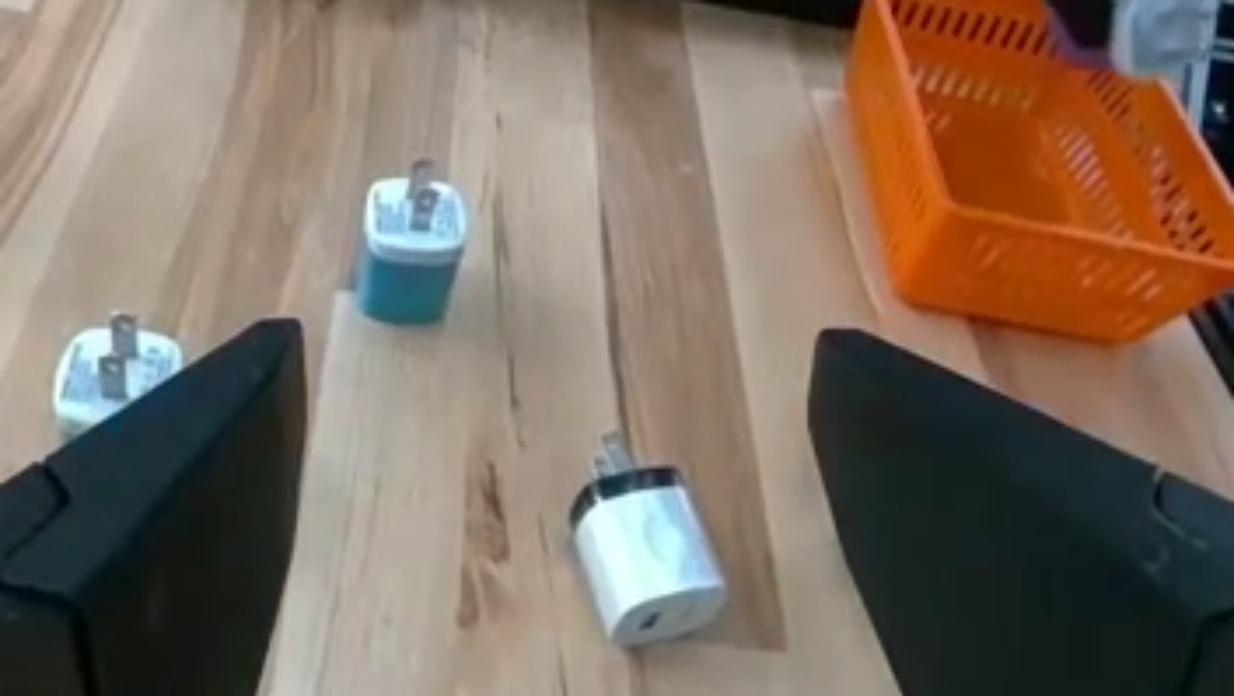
Q1. Taking x to grow rightward, would the offset dx = x_centre - x_object for the orange tray at 1053,187 be positive or negative?
A1. Negative

Q2. If I add a logo on one half, which half makes it overlap the part of the orange tray at 1053,187, left or right?
A2. Right

